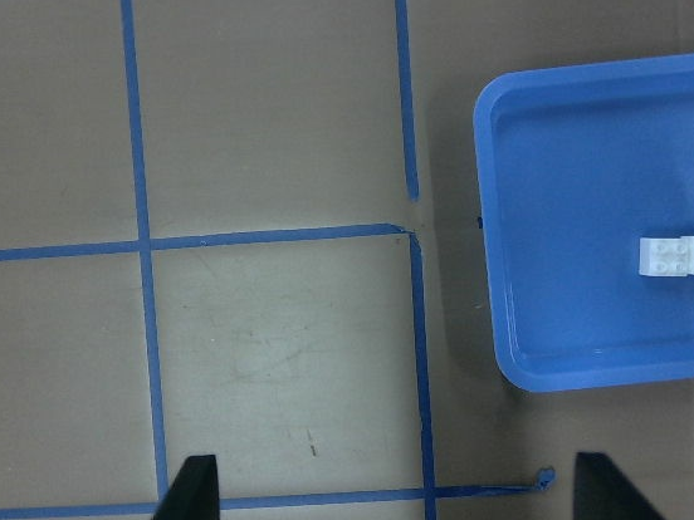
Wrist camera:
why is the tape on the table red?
it's not red, it's blue
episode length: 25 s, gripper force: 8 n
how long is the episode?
the episode is 25 s long.
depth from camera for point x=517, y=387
51.8 cm.
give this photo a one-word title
gridlines
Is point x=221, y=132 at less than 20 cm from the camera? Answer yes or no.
No.
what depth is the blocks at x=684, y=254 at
48.4 cm.
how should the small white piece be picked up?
close the gripper gently on its sides and lift it straight up.
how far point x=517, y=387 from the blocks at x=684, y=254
18.1 cm.
